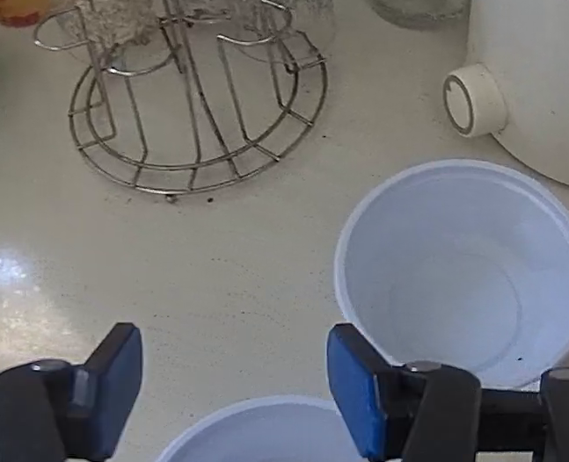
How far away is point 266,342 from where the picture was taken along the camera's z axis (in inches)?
12.33

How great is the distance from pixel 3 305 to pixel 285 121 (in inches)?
7.73

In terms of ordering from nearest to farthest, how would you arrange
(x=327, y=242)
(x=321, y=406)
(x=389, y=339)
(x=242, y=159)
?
(x=321, y=406) < (x=389, y=339) < (x=327, y=242) < (x=242, y=159)

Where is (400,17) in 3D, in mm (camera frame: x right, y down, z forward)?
(79, -142, 414)

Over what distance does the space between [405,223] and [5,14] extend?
361 millimetres

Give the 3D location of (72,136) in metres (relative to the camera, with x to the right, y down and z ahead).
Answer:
(-0.136, -0.060, 0.399)

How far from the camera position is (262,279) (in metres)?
0.332

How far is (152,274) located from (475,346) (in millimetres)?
169

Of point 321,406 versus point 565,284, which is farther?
point 565,284

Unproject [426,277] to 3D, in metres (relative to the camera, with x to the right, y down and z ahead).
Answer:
(0.072, 0.024, 0.323)

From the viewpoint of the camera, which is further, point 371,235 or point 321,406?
point 371,235

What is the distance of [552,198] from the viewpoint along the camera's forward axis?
0.938 ft

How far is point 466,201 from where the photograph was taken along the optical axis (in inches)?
12.24

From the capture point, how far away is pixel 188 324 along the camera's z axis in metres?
0.322

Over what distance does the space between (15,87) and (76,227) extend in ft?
0.475

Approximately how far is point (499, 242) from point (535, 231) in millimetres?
25

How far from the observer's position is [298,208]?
0.353 meters

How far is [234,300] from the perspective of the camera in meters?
0.327

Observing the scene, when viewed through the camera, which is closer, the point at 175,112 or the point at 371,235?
the point at 371,235

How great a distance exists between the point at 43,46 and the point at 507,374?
0.389 metres

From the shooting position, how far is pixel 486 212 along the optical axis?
1.024 ft

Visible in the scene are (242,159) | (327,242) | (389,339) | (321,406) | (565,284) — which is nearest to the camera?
(321,406)

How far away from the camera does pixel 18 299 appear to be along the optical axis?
338 millimetres
